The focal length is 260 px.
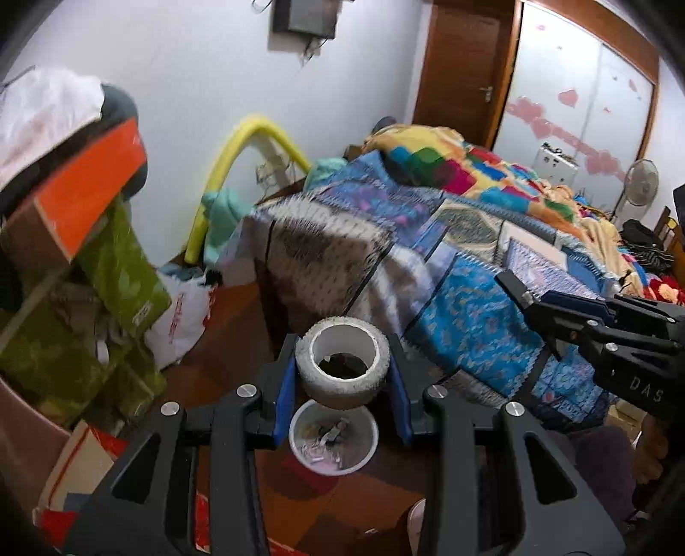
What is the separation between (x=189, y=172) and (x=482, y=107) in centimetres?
278.1

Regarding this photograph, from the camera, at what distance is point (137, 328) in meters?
0.398

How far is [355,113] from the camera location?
65.46 inches

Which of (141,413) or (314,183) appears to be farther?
(314,183)

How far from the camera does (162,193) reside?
2.463 feet

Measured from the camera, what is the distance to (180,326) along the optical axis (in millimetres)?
682

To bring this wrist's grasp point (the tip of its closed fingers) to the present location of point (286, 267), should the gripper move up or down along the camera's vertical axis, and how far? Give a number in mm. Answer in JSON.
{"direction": "up", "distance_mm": 51}

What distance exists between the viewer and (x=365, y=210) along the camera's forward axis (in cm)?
49.0

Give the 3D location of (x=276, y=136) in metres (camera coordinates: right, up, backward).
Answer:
(-0.304, 0.643, -1.064)

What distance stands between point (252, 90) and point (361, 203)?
841 millimetres

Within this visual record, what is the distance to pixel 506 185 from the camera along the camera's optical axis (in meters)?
0.780

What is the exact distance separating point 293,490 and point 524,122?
8.743ft

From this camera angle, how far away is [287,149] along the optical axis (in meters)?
1.162

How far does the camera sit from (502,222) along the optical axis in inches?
23.57

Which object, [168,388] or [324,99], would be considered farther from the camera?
[324,99]

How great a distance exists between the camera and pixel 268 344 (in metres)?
0.797

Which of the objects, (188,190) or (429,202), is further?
(188,190)

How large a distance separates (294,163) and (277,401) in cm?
144.8

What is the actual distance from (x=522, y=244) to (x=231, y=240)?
0.665m

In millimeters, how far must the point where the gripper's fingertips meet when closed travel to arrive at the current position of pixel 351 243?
297

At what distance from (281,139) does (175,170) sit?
52.9 centimetres

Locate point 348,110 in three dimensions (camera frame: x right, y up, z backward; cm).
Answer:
(3.8, 114.7, -156.4)

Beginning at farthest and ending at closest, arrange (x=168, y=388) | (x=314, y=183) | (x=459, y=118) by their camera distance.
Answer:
(x=459, y=118)
(x=314, y=183)
(x=168, y=388)

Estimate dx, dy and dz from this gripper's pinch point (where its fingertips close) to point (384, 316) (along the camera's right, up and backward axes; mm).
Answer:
(68, -30, -288)

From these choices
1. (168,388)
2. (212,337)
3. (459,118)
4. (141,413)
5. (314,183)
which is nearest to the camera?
(141,413)

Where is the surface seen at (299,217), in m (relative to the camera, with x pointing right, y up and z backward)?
(-0.079, 0.106, -0.465)

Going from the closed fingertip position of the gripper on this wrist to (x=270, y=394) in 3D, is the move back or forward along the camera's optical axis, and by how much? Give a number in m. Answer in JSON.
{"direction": "back", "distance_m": 0.057}
